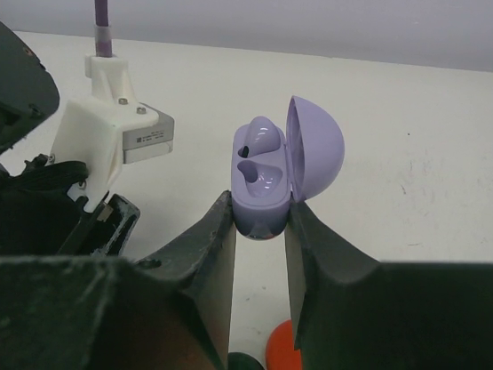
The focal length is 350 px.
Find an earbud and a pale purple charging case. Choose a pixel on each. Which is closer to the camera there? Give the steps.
Earbud: pixel (262, 139), depth ≈ 13.0 cm
Pale purple charging case: pixel (306, 163), depth ≈ 10.6 cm
Depths: 10.6 < 13.0
Closer: pale purple charging case
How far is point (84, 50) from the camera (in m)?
0.64
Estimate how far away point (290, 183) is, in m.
0.12
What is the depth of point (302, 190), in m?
0.11
